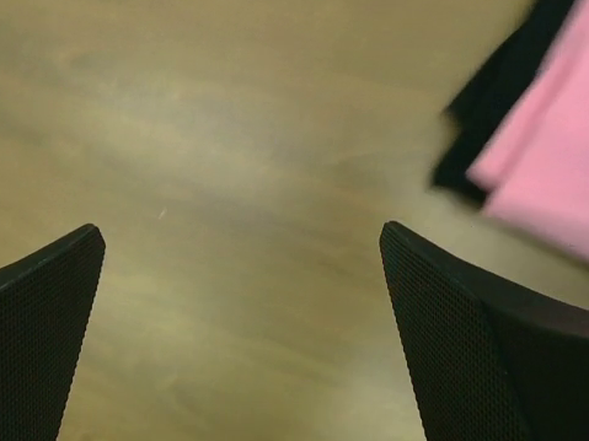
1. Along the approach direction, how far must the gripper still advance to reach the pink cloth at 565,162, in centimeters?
10.4cm
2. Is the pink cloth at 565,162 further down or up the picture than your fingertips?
up
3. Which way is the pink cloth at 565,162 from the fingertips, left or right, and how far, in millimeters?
187mm to the right
